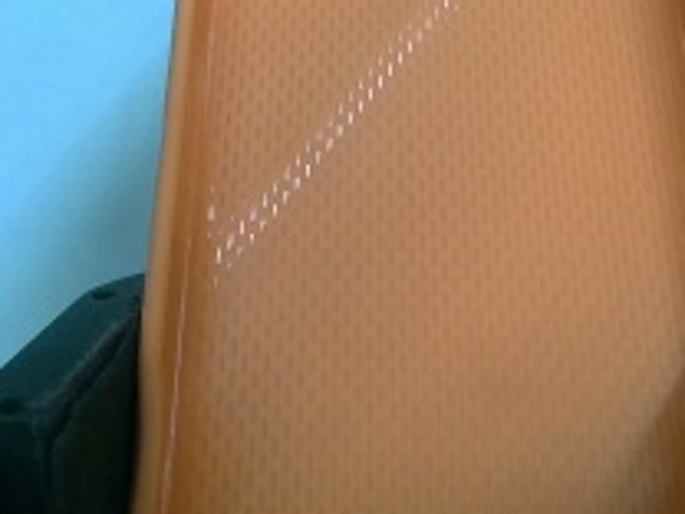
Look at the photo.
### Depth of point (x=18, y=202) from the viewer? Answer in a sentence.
Looking through the camera, point (x=18, y=202) is about 0.179 m away.

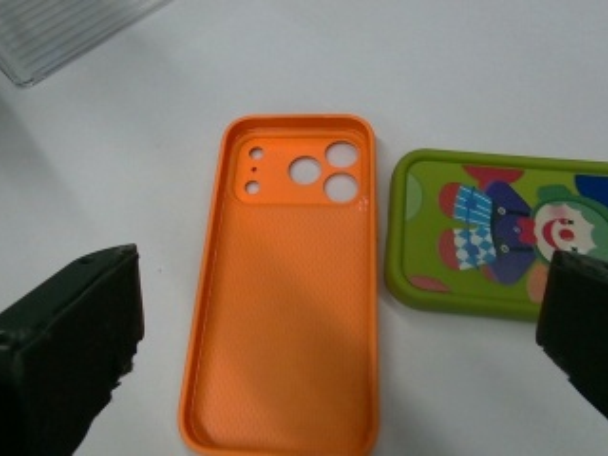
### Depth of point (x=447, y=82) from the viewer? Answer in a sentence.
Looking through the camera, point (x=447, y=82) is about 0.228 m away.

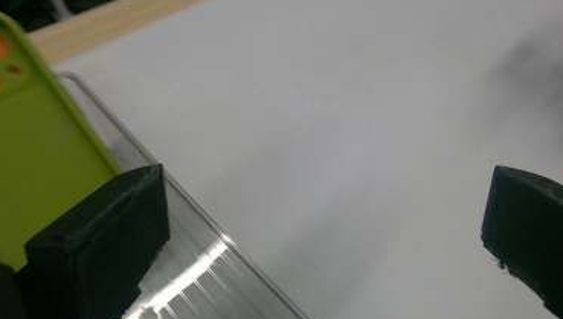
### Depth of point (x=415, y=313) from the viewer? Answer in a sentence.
Looking through the camera, point (x=415, y=313) is about 0.199 m away.

